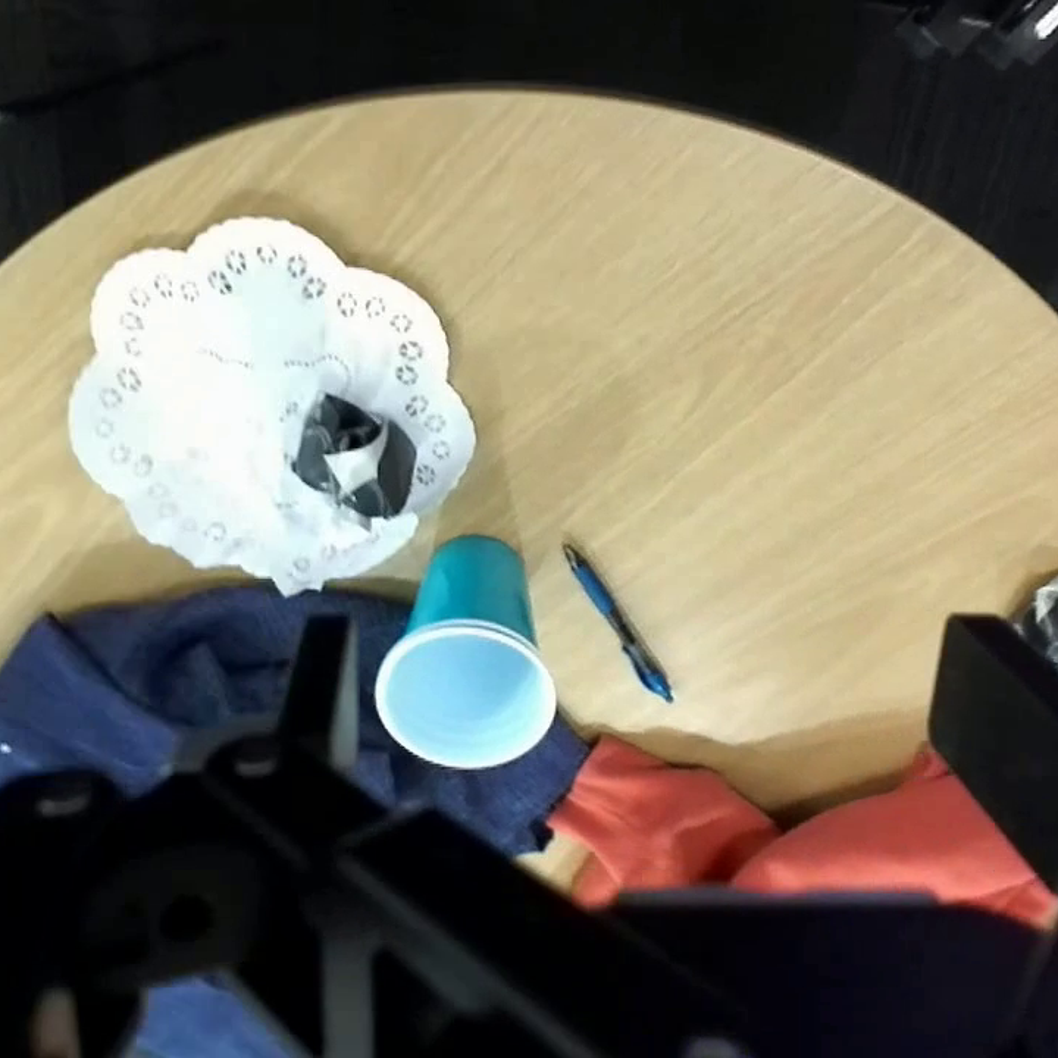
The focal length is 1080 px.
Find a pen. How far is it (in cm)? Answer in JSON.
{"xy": [642, 659], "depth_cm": 70.3}
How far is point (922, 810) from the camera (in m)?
0.71
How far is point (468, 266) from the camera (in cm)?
57.8
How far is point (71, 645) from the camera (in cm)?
68.8
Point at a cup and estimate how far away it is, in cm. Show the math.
Pixel: (466, 685)
Opposite edges: (431, 559), (483, 767)
Apparent size = sqrt((483 - 431)^2 + (767 - 559)^2) = 214 px
Physical size: about 12.7 cm
Distance = focal length * physical size / apparent size = 1080 * 12.7 / 214 = 64.1 cm
